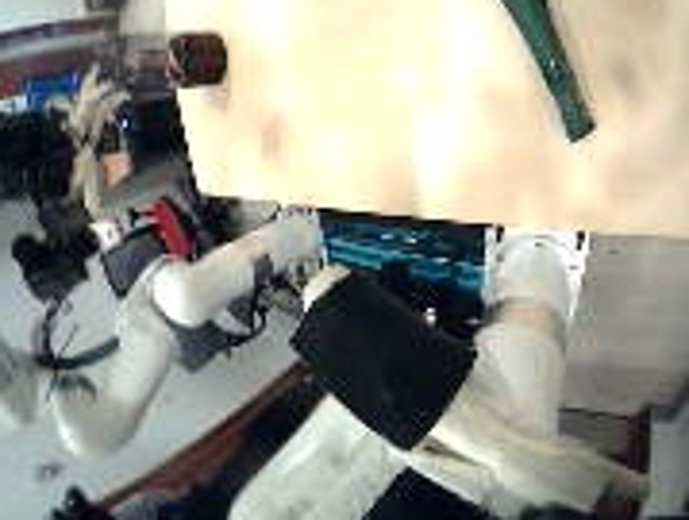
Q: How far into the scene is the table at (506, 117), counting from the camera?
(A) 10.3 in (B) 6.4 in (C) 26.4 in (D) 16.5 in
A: A
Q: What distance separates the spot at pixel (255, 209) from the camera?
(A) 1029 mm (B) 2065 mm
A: B
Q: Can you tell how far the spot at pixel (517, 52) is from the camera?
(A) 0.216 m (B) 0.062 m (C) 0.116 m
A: A
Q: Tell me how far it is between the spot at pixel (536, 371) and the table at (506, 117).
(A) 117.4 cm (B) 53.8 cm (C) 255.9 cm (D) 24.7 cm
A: D
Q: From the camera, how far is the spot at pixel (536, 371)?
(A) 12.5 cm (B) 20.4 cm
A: B
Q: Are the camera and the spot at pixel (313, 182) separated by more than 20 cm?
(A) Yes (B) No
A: A
